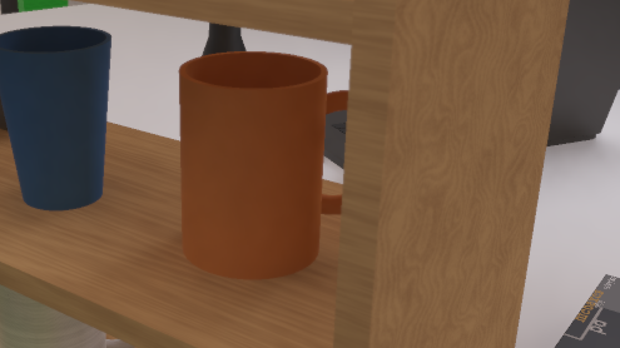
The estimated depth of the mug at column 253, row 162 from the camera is three hundred seventy-four millimetres.
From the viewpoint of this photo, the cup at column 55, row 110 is four hundred twenty-nine millimetres away.
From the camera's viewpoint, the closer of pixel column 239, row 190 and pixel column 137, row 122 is pixel column 239, row 190.
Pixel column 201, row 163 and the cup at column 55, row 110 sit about one hundred millimetres from each other.
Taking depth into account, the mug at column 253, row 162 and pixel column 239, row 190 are sixteen millimetres apart.
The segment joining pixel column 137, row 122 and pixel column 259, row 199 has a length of seven hundred sixty millimetres.
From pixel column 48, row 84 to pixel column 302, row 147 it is one hundred forty-two millimetres.
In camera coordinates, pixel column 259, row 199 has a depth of three hundred eighty-one millimetres.
